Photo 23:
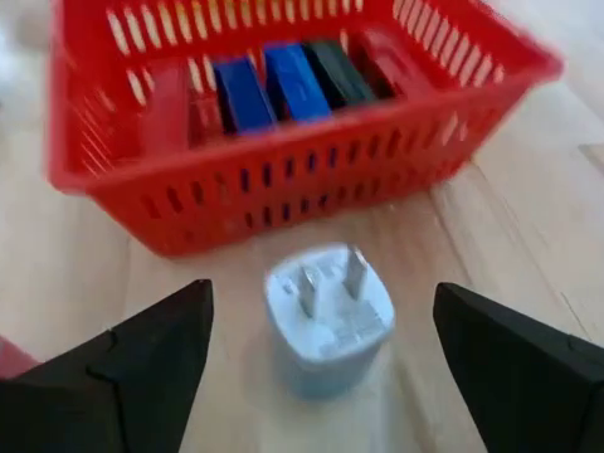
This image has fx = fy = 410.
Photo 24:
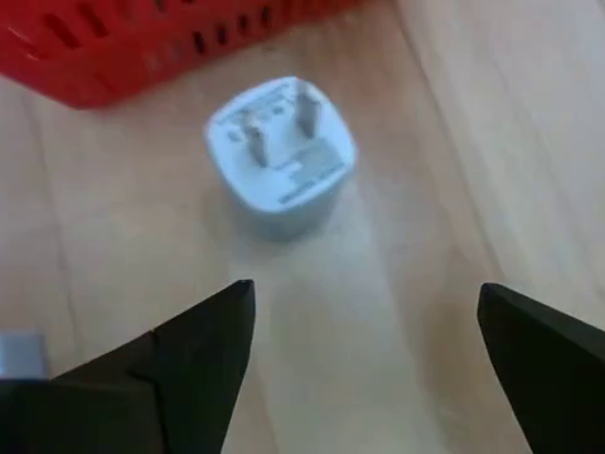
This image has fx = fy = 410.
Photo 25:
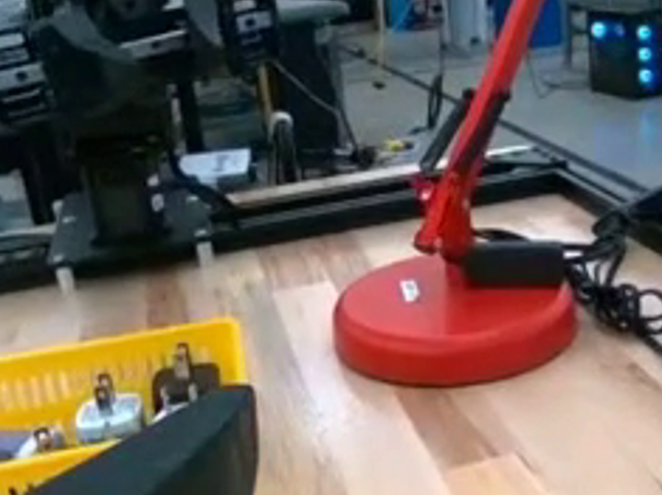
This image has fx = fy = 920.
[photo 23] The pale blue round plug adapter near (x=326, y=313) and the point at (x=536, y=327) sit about 1.8 inches from each other.
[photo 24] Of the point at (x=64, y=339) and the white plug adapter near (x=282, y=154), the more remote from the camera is the point at (x=64, y=339).
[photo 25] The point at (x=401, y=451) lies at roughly 17.5 inches from the camera.
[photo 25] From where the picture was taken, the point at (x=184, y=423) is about 3.8 inches away.
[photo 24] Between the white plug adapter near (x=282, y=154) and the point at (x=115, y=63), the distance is 2.2 inches.
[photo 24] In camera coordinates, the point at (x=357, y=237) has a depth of 5.0 inches.
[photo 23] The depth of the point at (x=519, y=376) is 3.0 inches.
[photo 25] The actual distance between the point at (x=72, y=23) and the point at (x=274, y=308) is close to 8.8 inches.
